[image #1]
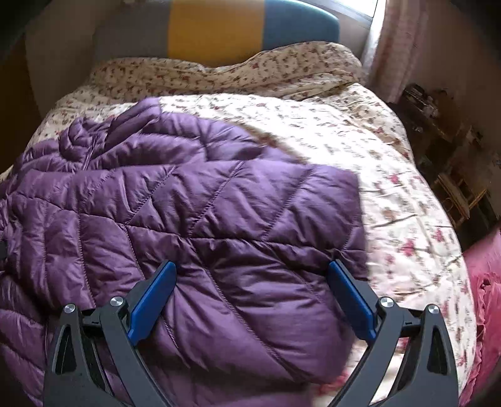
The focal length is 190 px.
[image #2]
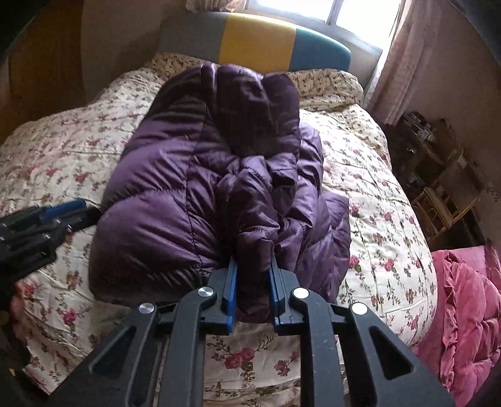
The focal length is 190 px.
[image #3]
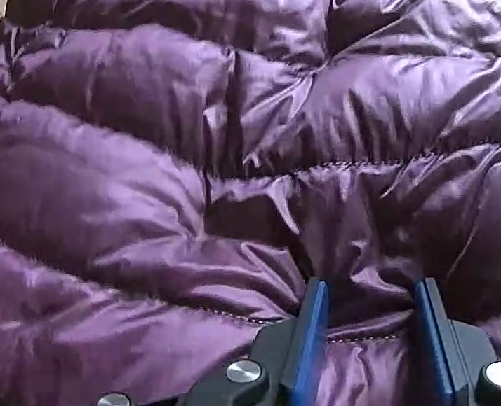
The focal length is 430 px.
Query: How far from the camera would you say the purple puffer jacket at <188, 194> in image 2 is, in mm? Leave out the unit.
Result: 131
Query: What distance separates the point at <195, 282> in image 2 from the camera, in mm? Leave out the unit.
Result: 105
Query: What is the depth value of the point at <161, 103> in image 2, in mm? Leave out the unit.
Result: 185
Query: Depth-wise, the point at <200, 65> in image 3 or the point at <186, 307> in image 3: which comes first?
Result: point at <186, 307> in image 3
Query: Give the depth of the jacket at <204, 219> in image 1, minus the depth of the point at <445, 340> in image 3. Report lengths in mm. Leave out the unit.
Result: 35
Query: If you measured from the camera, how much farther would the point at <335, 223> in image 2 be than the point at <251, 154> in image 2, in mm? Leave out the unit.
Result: 56
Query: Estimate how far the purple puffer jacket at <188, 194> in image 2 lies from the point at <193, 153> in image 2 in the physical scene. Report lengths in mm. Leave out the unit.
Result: 42
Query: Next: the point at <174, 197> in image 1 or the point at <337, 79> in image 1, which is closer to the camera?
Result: point at <174, 197> in image 1
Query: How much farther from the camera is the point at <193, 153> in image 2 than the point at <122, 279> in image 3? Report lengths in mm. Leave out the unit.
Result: 23
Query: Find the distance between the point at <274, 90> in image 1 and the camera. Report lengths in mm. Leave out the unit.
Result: 649
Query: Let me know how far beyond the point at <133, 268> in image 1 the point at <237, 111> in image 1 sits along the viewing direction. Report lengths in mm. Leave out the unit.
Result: 294
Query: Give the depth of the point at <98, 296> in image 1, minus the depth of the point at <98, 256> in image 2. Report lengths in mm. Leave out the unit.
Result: -20
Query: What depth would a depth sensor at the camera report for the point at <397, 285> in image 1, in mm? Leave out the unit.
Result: 141
